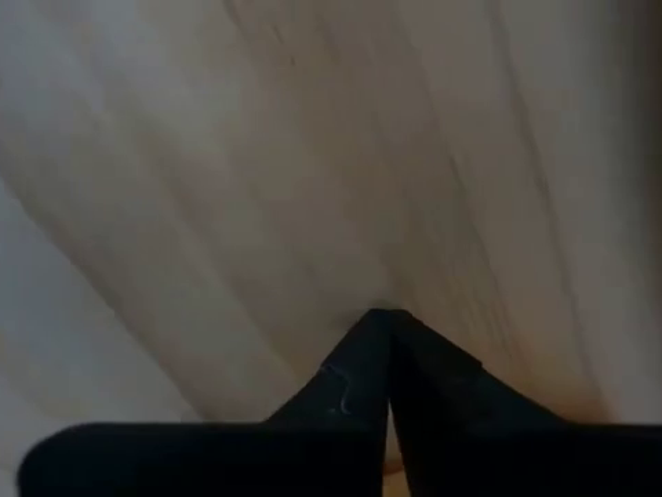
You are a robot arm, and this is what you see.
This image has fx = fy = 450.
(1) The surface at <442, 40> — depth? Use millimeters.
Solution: 82mm
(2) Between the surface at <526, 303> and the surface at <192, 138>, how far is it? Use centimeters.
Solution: 8.3cm
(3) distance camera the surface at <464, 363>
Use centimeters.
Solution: 7.5cm
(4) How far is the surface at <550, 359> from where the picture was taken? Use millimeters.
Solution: 113mm
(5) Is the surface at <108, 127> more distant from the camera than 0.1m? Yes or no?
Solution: no
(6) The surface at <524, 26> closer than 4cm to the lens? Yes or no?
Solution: no
